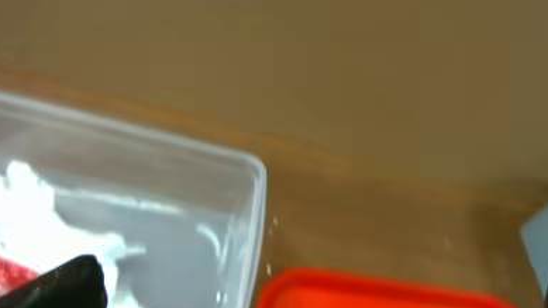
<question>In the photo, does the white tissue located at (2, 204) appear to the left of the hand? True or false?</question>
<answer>True.</answer>
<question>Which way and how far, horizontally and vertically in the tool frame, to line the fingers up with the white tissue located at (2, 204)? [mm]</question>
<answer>Left by 289 millimeters, then down by 172 millimeters.</answer>
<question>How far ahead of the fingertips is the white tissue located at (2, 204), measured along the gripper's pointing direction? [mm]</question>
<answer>Approx. 252 millimeters.</answer>
